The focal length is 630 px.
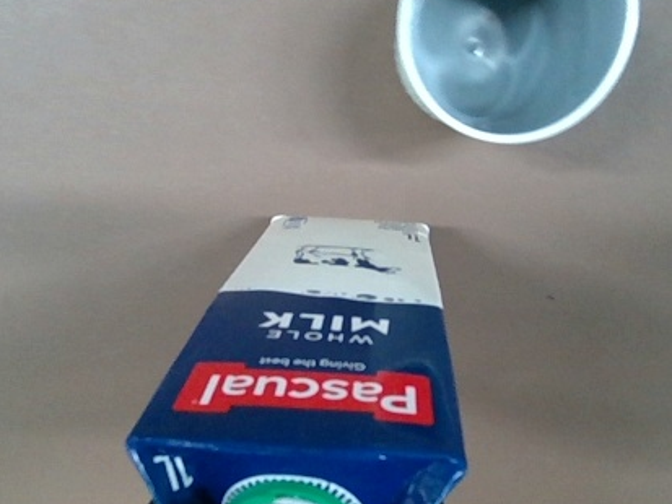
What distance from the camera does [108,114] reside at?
1.087ft

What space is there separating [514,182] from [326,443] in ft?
0.774

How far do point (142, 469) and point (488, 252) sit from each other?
24.6 centimetres

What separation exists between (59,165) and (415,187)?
189mm

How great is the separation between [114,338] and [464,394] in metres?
0.202

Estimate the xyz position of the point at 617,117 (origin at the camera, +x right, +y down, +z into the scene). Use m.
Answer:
(0.141, -0.067, 0.318)

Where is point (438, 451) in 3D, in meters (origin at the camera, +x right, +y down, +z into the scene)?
(0.021, 0.040, 0.124)

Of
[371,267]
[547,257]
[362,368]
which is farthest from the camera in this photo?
[547,257]

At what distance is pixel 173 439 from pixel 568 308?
27.0 cm

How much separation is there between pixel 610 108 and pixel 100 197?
26.8 centimetres

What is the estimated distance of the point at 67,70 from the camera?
32.8 cm

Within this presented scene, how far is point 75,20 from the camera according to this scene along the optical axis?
0.322 meters

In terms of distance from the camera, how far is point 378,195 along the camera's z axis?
13.10 inches

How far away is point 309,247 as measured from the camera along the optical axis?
0.256 m

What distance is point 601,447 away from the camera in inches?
14.07

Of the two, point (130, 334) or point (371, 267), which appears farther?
point (130, 334)

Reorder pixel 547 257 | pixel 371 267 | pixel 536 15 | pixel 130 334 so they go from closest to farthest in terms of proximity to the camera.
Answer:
pixel 371 267 < pixel 536 15 < pixel 547 257 < pixel 130 334

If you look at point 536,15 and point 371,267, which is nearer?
point 371,267

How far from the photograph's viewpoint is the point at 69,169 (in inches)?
13.33

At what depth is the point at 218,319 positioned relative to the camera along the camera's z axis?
0.588 ft

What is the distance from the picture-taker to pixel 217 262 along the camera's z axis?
0.345m

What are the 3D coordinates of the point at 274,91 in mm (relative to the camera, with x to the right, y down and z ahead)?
(-31, -80, 325)

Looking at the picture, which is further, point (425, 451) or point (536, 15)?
point (536, 15)
